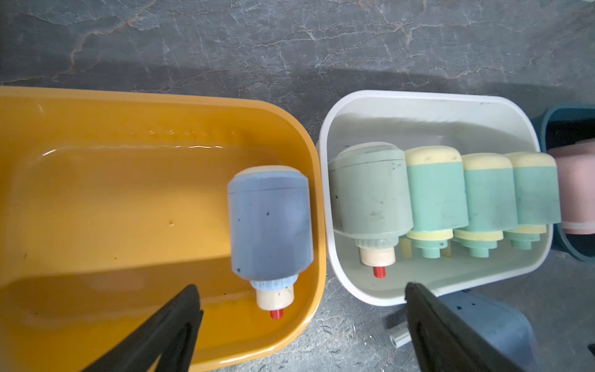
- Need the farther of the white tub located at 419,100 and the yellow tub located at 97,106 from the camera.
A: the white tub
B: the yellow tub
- A
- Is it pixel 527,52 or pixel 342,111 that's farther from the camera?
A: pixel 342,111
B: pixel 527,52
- B
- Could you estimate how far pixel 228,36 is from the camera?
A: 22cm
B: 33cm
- A
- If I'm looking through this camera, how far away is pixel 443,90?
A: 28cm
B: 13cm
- A
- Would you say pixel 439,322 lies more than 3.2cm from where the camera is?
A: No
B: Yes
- B
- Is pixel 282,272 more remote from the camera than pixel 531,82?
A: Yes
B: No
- B
